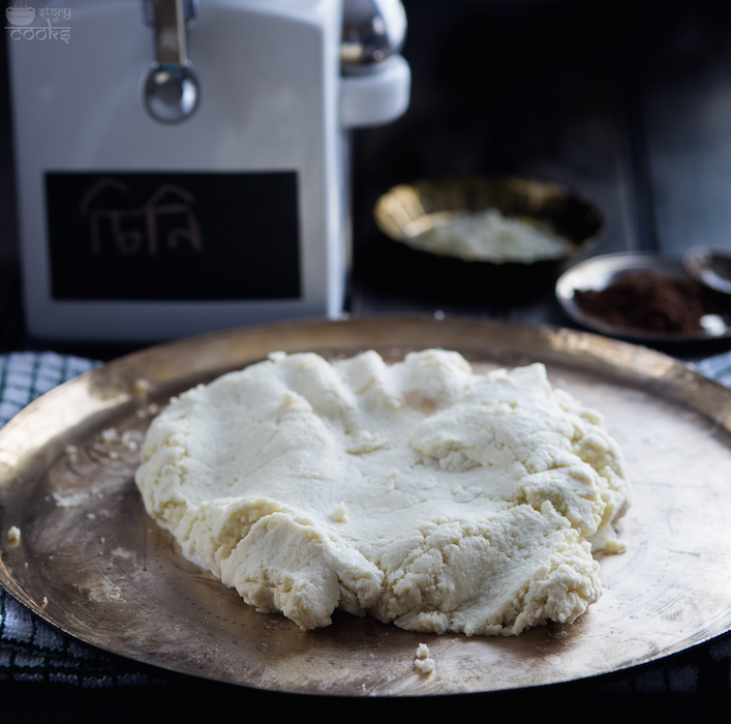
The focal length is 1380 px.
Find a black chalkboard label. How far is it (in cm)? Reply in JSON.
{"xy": [174, 236], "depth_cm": 56.3}
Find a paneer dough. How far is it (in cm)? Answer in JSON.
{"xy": [392, 490], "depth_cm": 45.1}
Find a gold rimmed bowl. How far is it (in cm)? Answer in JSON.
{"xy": [475, 201], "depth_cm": 70.2}
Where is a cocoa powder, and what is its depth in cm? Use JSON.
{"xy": [648, 303], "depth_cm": 59.3}
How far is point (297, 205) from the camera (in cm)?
56.1
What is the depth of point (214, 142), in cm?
54.8
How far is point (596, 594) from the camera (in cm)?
42.8
